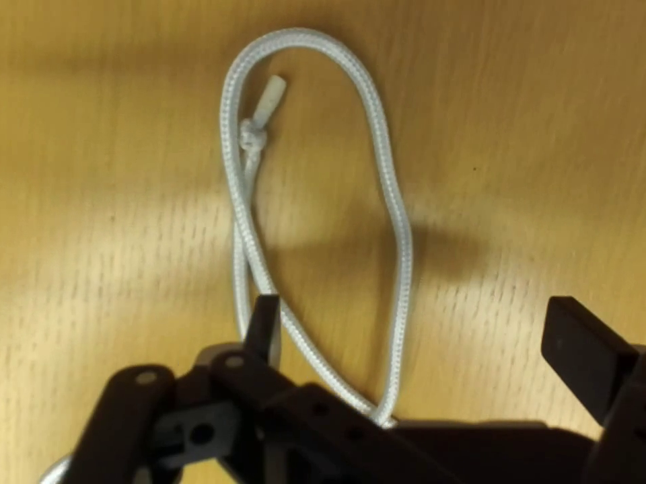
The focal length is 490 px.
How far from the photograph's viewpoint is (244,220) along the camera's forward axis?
187 millimetres

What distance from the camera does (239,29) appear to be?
7.25 inches

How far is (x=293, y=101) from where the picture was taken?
189 millimetres

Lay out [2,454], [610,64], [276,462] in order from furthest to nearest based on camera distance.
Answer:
[2,454], [610,64], [276,462]

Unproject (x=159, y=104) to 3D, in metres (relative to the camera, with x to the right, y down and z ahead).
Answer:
(-0.062, -0.052, 0.188)

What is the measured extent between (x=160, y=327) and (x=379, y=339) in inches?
3.60

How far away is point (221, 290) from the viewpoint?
20.3cm

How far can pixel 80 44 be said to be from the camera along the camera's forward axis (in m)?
0.184

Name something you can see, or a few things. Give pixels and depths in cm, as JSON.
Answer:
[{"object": "small knot", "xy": [252, 137], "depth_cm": 18.0}]

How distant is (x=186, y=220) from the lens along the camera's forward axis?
19.7cm

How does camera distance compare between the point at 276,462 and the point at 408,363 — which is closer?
the point at 276,462

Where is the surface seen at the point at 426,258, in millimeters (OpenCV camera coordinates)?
(43, 7, 203)

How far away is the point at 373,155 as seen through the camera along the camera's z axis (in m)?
0.194

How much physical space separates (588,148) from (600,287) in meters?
0.058

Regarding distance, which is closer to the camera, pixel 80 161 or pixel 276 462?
pixel 276 462

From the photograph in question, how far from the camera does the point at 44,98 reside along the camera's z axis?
0.187m

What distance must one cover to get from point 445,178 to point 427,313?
57 mm

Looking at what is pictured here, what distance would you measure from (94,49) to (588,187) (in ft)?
0.652
